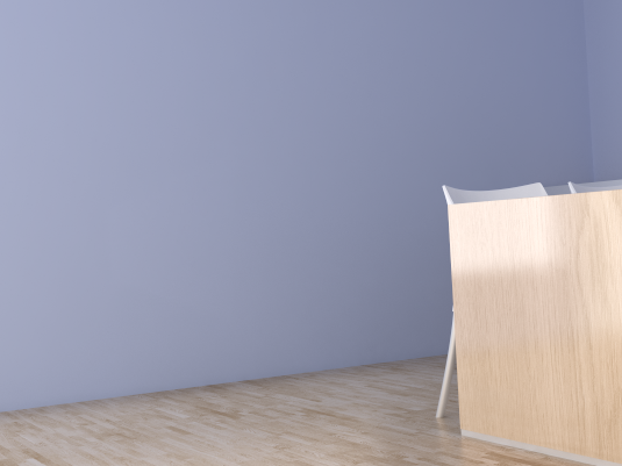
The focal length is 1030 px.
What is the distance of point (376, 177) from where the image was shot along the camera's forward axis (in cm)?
512

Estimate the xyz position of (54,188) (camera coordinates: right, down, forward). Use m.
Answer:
(-1.08, -0.19, 4.32)

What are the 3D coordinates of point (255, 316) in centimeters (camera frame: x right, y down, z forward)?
(-26, 39, 477)

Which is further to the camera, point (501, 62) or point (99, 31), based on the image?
point (501, 62)

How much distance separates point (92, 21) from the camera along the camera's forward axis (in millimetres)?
4428

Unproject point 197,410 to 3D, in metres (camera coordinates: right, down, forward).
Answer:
(-0.44, 0.68, 3.95)

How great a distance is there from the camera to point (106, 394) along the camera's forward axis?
441cm

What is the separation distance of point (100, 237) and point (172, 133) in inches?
22.6

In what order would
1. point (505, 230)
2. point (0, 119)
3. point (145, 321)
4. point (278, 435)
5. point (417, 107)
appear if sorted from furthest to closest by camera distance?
point (417, 107) > point (145, 321) > point (0, 119) > point (278, 435) > point (505, 230)

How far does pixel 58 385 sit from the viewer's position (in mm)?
4312

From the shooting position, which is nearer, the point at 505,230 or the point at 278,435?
the point at 505,230

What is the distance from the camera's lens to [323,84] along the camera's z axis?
16.4 feet

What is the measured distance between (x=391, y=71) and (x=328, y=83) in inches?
14.9

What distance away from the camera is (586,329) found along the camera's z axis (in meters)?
2.72

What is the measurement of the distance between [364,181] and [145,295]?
4.13 feet

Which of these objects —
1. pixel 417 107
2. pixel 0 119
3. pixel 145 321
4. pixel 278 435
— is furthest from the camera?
pixel 417 107

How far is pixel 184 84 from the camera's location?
4.63m

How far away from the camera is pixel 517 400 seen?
297cm

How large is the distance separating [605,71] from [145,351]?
302 cm

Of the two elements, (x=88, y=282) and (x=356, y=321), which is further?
(x=356, y=321)

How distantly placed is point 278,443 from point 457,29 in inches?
114

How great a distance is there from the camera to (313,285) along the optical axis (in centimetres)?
493

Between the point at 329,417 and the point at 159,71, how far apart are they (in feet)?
5.95
